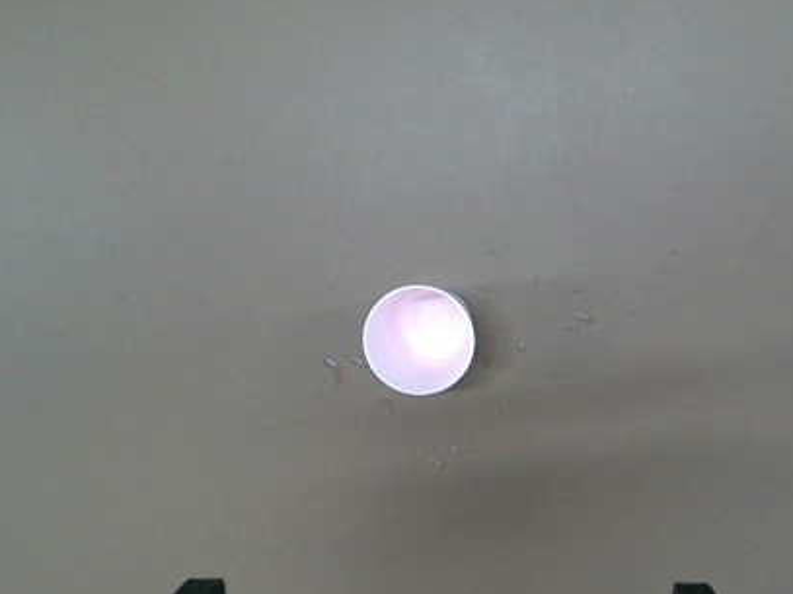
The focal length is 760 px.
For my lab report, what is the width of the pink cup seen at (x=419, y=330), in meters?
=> 0.082 m.
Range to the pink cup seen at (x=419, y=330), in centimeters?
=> 57.8 cm.
